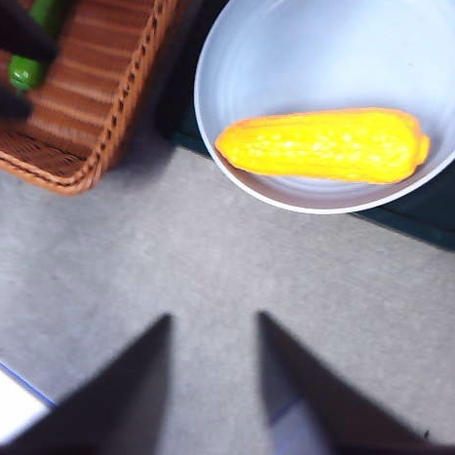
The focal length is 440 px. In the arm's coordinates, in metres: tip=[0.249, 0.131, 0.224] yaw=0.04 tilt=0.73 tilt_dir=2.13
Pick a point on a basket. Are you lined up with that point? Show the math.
Basket: at (102, 74)
Going straight down, the gripper lands at: (330, 330)
Offset right in the image: about -0.180 m
Offset up in the image: about 0.220 m
Image right, in the arm's axes = (cos(yaw), sin(yaw)) = (cos(0.04), sin(0.04)) = (0.999, 0.040)
Image up, in the arm's axes = (-sin(yaw), cos(yaw)) = (-0.040, 0.999)
Move = offset right * image right + offset up * image up = -0.180 * (0.999, 0.040) + 0.220 * (-0.040, 0.999) = (-0.189, 0.213) m
Target = tip + move = (0.249, 0.131) + (-0.189, 0.213) = (0.060, 0.344) m
Distance to move = sqrt((-0.189)^2 + 0.213^2) = 0.285 m
Lined up (within 0.02 m)? 0.285 >= 0.02, so no
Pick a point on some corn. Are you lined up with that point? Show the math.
Corn: at (322, 144)
Going straight down, the gripper lands at: (330, 330)
Offset right in the image: about 0.010 m
Offset up in the image: about 0.115 m
Image right, in the arm's axes = (cos(yaw), sin(yaw)) = (cos(0.04), sin(0.04)) = (0.999, 0.040)
Image up, in the arm's axes = (-sin(yaw), cos(yaw)) = (-0.040, 0.999)
Move = offset right * image right + offset up * image up = 0.010 * (0.999, 0.040) + 0.115 * (-0.040, 0.999) = (0.005, 0.115) m
Target = tip + move = (0.249, 0.131) + (0.005, 0.115) = (0.254, 0.246) m
Distance to move = sqrt(0.005^2 + 0.115^2) = 0.115 m
Lined up (within 0.02 m)? 0.115 >= 0.02, so no
